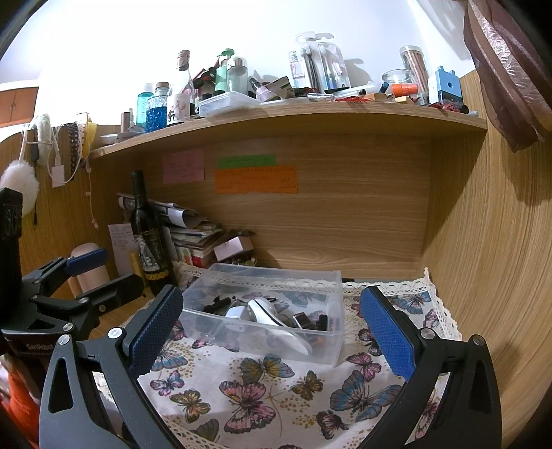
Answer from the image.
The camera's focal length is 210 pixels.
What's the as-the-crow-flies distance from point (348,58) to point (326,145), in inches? Somewhere around 9.4 inches.
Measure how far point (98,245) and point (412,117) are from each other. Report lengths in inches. I'd say 26.3 inches.
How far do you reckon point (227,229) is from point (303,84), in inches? About 15.7 inches apart.
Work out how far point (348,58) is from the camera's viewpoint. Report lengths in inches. It's 14.0 inches away.
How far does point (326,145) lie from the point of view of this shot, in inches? 16.8 inches, roughly.
